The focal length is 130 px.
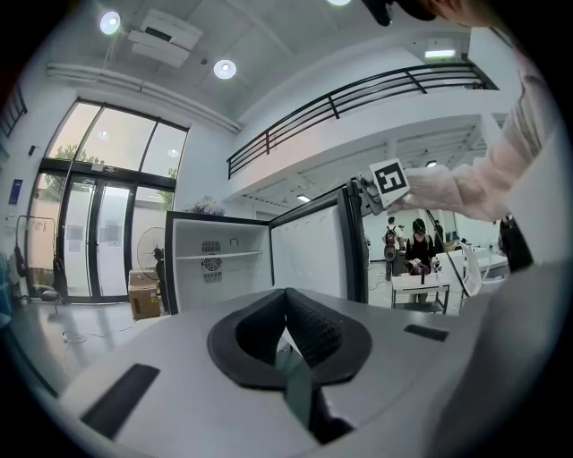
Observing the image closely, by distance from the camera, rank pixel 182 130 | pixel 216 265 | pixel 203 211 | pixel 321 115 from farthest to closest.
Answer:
pixel 182 130, pixel 321 115, pixel 216 265, pixel 203 211

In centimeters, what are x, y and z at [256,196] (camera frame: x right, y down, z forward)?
(-92.5, -90.5, 426.4)

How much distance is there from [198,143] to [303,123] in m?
2.899

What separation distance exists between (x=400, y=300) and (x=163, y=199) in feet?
15.262

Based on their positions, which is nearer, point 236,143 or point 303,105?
point 303,105

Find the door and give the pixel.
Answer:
(309, 260)

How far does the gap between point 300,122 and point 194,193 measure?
289.3 centimetres

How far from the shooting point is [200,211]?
17.29 inches

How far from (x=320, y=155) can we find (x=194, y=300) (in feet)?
7.364

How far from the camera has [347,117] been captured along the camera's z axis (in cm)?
160.8

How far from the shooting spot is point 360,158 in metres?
2.391

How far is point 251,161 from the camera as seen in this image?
3.128m

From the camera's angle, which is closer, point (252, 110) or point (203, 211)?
point (203, 211)

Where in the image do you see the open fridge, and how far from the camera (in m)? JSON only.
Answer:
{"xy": [219, 269], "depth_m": 0.604}

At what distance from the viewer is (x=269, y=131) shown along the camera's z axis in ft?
9.240

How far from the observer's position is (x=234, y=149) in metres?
3.826

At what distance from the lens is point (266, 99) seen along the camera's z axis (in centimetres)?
289.3

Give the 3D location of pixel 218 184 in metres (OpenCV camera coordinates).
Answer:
(-1.841, -1.102, 3.459)

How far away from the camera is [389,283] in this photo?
306.9cm
